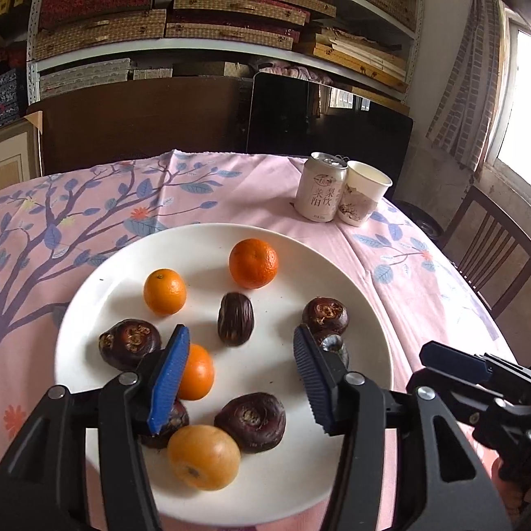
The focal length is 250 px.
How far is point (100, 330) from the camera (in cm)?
17.5
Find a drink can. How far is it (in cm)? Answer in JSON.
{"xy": [324, 172], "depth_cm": 29.7}
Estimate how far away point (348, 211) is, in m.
0.343
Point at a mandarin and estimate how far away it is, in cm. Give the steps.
Location: (254, 259)
Opposite edges: (228, 263), (278, 263)
Size in the image = 278 - 228 = 50 px
Real size: about 4.4 cm
Depth = focal length * real size / size in the image = 250 * 4.4 / 50 = 22.0 cm
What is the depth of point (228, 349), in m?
0.190
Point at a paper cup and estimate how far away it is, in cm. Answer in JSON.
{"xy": [365, 185], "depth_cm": 30.1}
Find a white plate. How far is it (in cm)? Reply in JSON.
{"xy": [281, 482], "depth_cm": 11.6}
